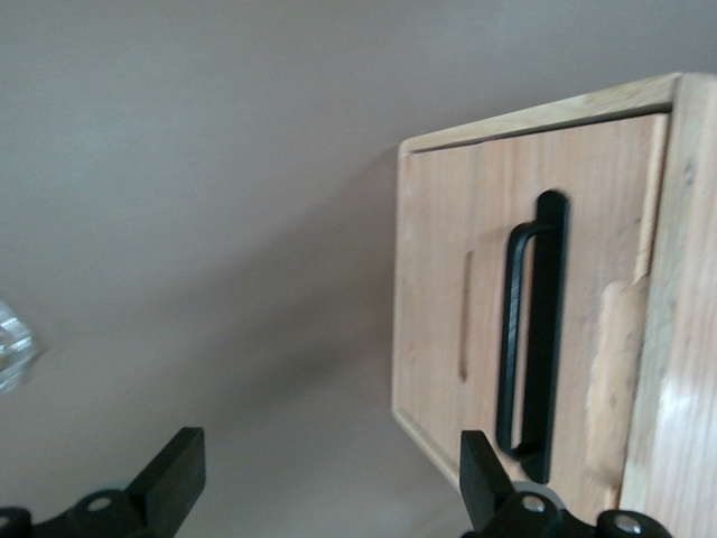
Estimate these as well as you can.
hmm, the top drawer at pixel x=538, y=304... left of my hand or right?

right

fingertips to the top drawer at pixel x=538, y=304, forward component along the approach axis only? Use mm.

120

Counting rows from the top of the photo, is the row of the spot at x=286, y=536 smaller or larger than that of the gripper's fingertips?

larger

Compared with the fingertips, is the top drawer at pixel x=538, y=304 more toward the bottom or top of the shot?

top

